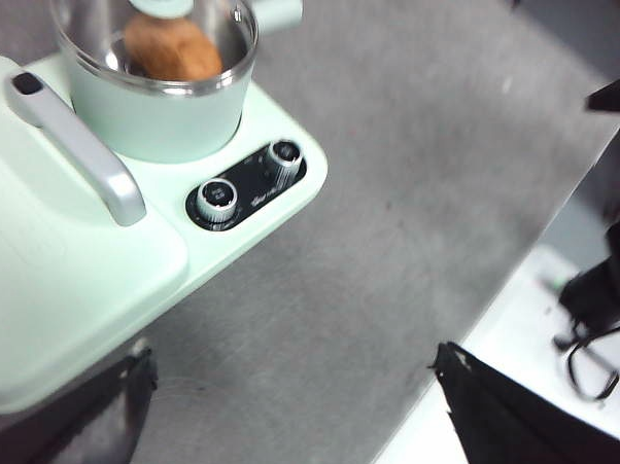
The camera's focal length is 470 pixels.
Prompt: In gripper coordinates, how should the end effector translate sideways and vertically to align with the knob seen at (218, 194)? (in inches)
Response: Move 3 inches to the left and 1 inch down.

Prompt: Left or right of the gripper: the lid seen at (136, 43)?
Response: Looks like left.

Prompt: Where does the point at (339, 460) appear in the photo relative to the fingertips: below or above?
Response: In the photo, the point at (339, 460) is below the fingertips.

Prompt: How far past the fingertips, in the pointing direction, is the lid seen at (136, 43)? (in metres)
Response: About 0.32 metres, forward only.

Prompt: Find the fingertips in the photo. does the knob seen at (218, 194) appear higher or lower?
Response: The knob seen at (218, 194) is higher in the photo.

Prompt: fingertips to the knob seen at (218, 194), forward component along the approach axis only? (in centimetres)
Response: It's 28 centimetres.

